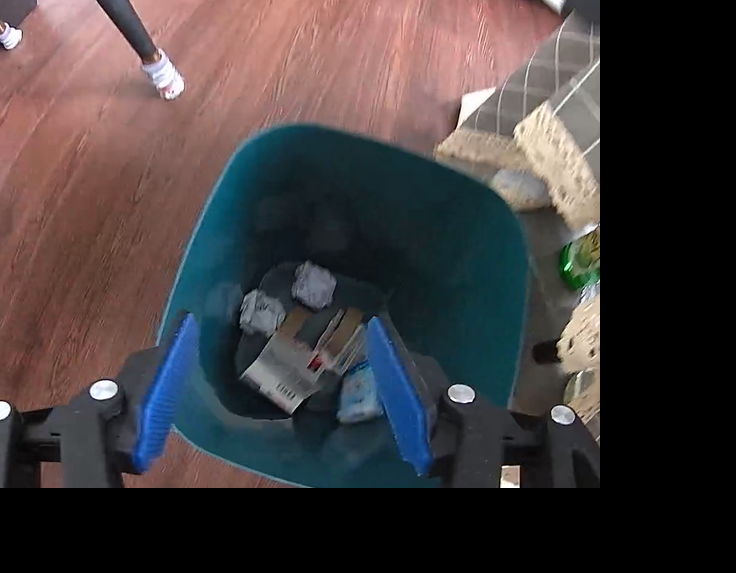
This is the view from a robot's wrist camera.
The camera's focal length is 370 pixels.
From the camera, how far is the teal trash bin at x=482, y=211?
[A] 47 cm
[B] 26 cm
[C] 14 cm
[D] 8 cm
[B] 26 cm
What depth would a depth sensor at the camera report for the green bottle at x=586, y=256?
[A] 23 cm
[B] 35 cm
[B] 35 cm
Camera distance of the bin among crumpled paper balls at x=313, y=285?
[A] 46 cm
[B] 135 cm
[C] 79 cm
[A] 46 cm
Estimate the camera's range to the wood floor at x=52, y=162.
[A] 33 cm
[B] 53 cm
[B] 53 cm
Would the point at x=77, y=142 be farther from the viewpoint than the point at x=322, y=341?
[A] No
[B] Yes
[B] Yes
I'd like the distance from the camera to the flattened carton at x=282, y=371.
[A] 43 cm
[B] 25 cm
[A] 43 cm
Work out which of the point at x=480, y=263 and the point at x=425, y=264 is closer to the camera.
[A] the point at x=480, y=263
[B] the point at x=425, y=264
[A] the point at x=480, y=263
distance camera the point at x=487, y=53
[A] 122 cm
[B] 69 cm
[B] 69 cm
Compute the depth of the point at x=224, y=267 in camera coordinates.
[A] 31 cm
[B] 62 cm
[A] 31 cm
